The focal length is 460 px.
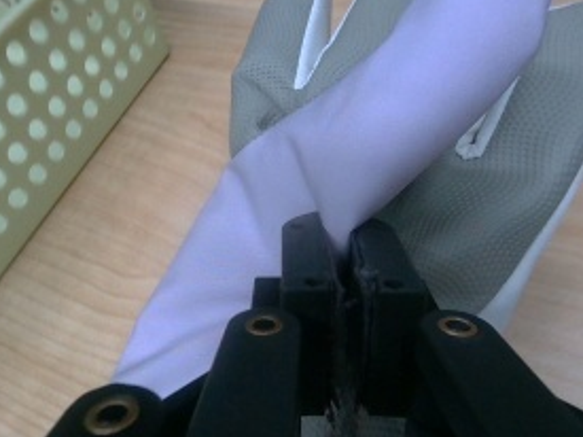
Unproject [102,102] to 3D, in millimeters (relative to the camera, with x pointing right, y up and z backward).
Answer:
(-101, 62, -247)

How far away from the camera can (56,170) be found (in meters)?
0.230

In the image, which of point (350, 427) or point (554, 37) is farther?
point (554, 37)

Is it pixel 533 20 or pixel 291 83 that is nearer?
pixel 533 20

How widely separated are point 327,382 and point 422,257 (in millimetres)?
37

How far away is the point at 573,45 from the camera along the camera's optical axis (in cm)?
12.7

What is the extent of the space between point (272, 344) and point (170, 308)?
40 mm

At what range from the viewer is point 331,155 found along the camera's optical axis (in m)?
0.093

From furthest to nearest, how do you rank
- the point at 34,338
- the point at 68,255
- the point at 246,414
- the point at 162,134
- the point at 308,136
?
the point at 162,134, the point at 68,255, the point at 34,338, the point at 308,136, the point at 246,414

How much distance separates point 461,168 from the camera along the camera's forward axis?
0.112 metres

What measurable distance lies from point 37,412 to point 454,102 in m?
0.189

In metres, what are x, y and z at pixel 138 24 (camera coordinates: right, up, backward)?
(-0.084, 0.107, -0.255)

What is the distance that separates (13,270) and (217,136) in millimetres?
119

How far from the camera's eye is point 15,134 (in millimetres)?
203

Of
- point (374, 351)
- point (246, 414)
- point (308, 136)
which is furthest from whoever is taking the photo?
point (308, 136)

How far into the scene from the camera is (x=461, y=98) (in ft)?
0.284

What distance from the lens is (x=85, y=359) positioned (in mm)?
189

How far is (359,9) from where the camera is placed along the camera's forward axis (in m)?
0.165

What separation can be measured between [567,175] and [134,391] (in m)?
0.098

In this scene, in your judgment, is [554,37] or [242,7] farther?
[242,7]

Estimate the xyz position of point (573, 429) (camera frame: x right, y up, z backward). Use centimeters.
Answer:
(3.1, -2.3, -4.9)

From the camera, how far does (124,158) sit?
0.814ft
